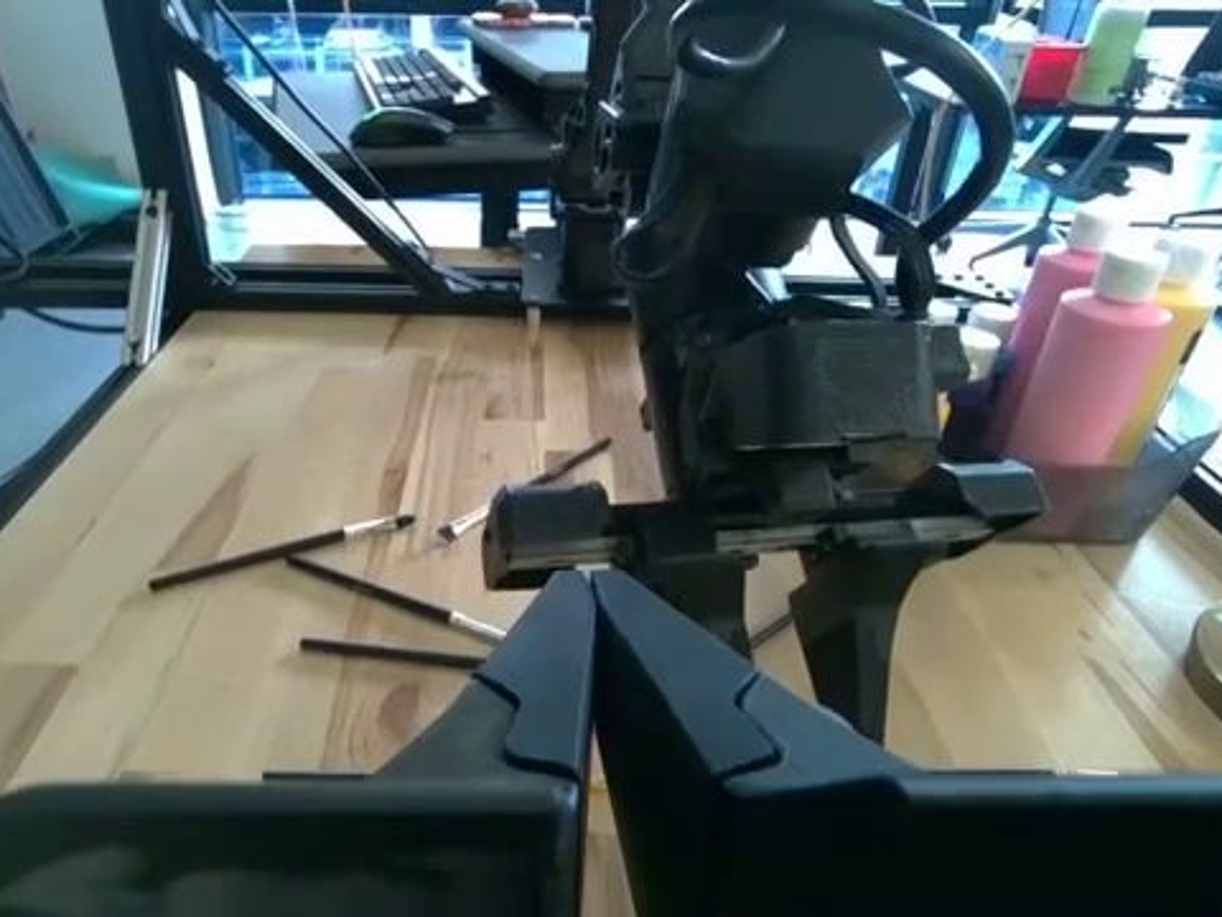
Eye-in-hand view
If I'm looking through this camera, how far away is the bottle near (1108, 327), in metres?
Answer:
0.420 m
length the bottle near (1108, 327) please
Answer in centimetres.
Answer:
11.7 cm
